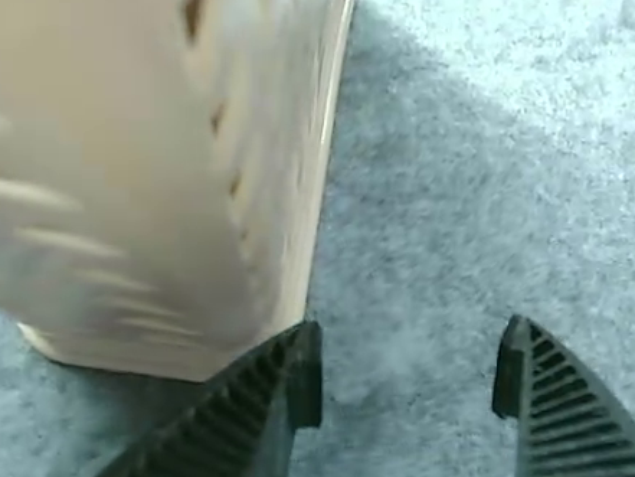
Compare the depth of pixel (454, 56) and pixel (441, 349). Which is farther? Pixel (454, 56)
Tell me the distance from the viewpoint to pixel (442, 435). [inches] Around 6.5 in
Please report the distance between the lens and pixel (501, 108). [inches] Around 7.7 in
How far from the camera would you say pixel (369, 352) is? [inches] Around 6.7 in
